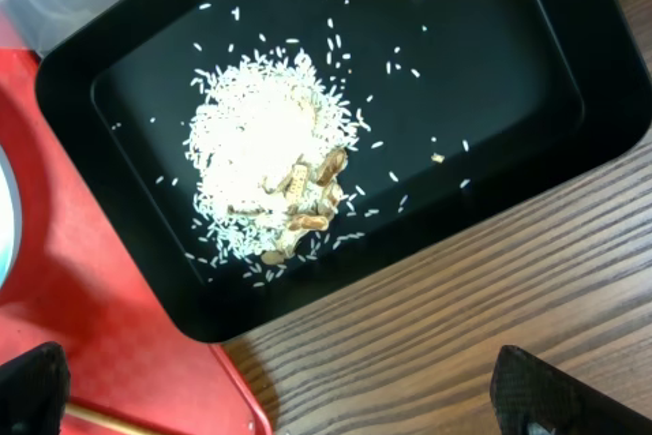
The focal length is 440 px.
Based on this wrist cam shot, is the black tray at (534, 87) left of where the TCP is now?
nope

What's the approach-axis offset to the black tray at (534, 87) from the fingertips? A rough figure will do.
17 centimetres

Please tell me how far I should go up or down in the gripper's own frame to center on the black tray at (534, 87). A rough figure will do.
up by 3 centimetres

